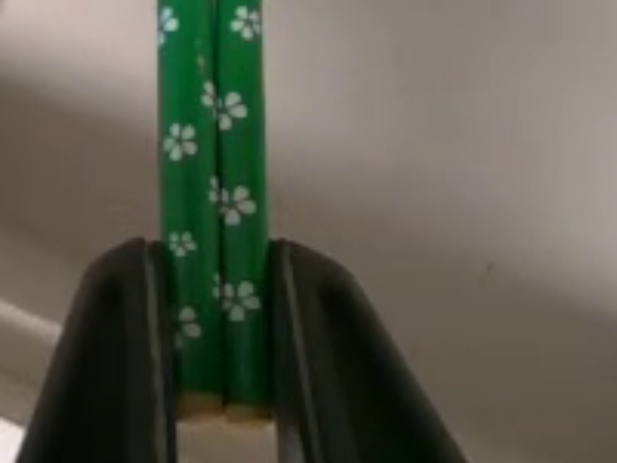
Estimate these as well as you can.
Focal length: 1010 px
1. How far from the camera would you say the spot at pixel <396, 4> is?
Roughly 16 inches.
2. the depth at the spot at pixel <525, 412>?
Approximately 16 inches.
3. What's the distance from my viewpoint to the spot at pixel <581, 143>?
Looks like 16 inches.
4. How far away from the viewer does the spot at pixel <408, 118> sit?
The depth is 16 inches.
